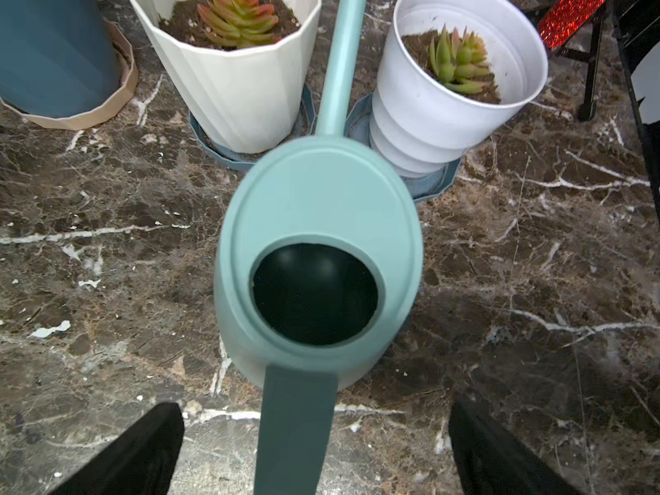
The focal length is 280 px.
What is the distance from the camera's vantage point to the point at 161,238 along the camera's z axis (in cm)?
25.9

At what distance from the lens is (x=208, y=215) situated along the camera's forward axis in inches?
10.77

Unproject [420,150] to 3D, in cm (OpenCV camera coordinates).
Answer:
(8.2, -8.3, 26.3)

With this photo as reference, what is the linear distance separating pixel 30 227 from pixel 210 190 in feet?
0.54

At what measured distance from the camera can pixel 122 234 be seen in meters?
0.25

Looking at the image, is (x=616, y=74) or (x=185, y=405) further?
(x=616, y=74)

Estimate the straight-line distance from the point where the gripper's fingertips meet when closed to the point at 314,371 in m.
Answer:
0.01

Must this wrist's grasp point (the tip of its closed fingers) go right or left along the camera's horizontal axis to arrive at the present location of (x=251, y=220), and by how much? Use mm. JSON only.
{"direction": "left", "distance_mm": 25}

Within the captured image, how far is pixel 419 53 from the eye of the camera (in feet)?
0.84

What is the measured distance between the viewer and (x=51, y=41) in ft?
0.67

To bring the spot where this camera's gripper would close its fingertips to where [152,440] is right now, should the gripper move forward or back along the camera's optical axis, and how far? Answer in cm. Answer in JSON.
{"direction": "back", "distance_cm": 2.1}

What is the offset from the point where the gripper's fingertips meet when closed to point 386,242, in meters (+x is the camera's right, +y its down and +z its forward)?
(0.027, -0.055, 0.016)

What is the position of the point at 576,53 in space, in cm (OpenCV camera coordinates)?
(32.2, -23.7, 39.3)

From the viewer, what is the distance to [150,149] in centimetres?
28.4

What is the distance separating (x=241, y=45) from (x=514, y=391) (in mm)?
383

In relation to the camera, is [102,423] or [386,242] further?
[102,423]

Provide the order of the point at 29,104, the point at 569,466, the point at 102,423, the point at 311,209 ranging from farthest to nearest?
the point at 569,466 > the point at 29,104 > the point at 102,423 > the point at 311,209

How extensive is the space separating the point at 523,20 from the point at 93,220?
1.378 ft

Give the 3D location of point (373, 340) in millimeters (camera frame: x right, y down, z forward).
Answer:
(16, 32, 102)

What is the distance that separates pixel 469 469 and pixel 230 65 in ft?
0.75

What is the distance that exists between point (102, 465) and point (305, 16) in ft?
0.99

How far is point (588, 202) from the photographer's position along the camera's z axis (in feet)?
1.19

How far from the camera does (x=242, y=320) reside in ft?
0.32

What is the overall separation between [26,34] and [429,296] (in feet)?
1.27

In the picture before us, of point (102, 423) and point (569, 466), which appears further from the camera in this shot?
point (569, 466)

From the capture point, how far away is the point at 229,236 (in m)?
0.10

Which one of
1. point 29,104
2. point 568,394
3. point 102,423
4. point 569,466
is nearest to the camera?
point 102,423
